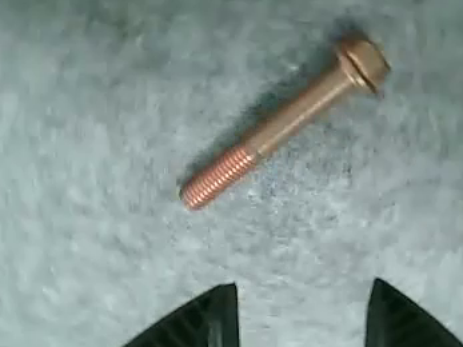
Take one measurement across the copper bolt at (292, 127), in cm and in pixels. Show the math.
True size: about 6.4 cm
Endpoints: (226, 189), (378, 48)
Apparent size = sqrt((378 - 226)^2 + (189 - 48)^2) = 207 px
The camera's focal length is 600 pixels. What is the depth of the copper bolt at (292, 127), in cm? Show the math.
Distance = focal length * true size / apparent size = 600 * 6.4 / 207 = 18.6 cm
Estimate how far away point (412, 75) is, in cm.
18.2
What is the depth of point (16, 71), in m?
0.181
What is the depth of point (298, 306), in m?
0.215
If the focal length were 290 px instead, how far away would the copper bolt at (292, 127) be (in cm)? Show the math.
Distance = focal length * true size / apparent size = 290 * 6.4 / 207 = 9.0 cm
